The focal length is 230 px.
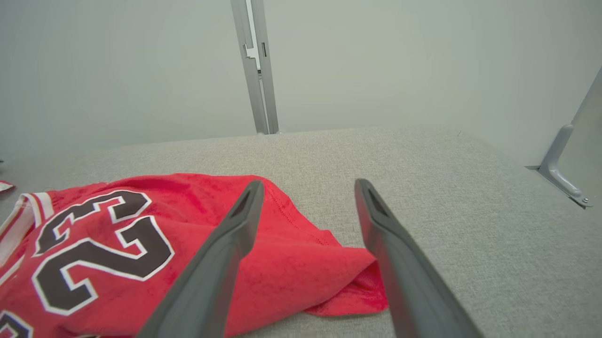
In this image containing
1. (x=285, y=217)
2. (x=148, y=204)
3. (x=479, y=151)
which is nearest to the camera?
(x=148, y=204)

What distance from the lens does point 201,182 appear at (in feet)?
0.805

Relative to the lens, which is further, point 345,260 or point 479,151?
point 479,151

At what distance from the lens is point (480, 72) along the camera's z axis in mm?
666

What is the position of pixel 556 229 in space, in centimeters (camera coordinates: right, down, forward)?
(26.9, 6.5, 23.2)

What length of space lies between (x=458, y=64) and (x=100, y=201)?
0.842 m

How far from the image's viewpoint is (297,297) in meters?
0.162

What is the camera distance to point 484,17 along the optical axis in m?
0.589

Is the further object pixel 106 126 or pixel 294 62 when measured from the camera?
pixel 106 126

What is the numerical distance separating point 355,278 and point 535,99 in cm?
92.5

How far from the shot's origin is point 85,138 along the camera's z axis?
2.466ft

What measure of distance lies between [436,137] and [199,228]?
0.415 meters

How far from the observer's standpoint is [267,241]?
0.182 meters

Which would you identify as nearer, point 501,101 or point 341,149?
point 341,149

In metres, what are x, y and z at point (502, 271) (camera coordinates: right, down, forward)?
(0.178, 0.092, 0.199)

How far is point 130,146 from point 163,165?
0.510 ft

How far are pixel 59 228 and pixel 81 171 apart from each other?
28.0cm

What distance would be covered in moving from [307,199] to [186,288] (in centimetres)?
22.4

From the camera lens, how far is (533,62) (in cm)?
64.6

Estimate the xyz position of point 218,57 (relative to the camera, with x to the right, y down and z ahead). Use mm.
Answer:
(-229, -308, 639)

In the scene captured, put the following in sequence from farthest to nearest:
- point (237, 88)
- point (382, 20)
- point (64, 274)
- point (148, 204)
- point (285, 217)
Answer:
point (237, 88) > point (382, 20) > point (285, 217) > point (148, 204) > point (64, 274)

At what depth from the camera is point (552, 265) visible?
200 mm

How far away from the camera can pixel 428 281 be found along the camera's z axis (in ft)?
0.201
